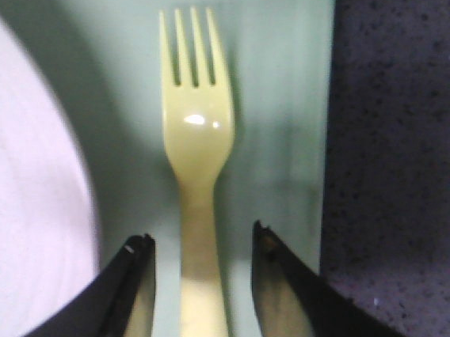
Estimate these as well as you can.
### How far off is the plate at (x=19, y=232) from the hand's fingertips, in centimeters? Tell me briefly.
The plate at (x=19, y=232) is located 7.6 centimeters from the end effector's fingertips.

